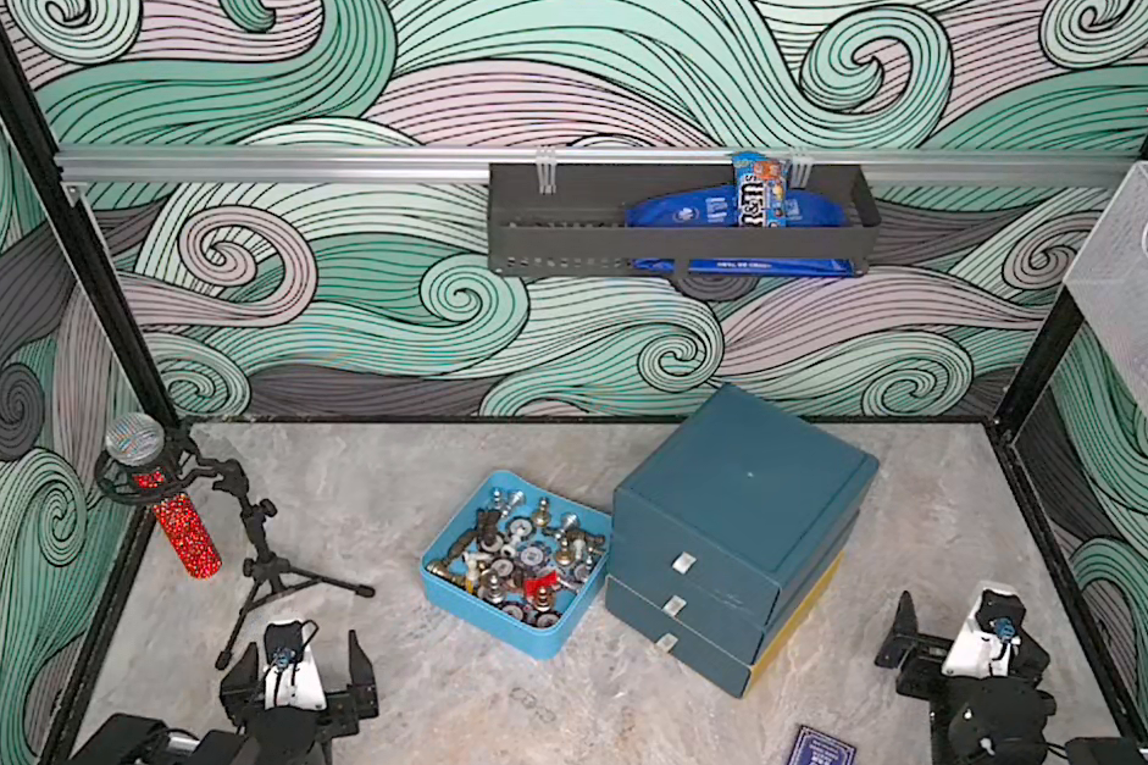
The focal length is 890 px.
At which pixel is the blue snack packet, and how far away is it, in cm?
(697, 204), 94.9 cm
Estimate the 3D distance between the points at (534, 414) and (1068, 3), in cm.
75.5
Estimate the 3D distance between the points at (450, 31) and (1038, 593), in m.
0.915
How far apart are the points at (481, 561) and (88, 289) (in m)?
0.579
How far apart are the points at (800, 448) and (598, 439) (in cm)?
36.4
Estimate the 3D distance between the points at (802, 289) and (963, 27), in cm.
33.1
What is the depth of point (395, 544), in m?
1.104
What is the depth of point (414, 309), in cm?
114.5
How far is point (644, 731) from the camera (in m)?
0.944
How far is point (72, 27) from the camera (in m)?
0.877
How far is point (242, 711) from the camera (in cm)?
80.1
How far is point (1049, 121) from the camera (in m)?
0.950
